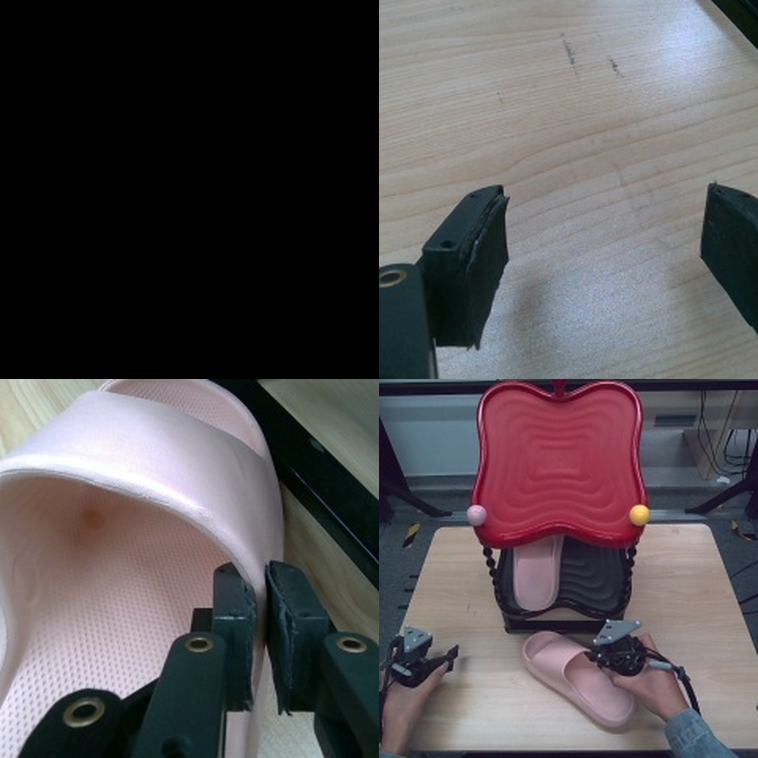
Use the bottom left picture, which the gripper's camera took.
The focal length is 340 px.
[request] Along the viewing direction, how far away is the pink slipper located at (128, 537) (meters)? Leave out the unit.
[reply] 0.168
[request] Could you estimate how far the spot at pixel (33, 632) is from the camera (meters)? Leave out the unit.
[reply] 0.130
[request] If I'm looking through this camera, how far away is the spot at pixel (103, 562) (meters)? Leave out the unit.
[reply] 0.160
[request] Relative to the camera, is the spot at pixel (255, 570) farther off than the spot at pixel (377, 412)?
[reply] no
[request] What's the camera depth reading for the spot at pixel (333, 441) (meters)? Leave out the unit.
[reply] 0.199
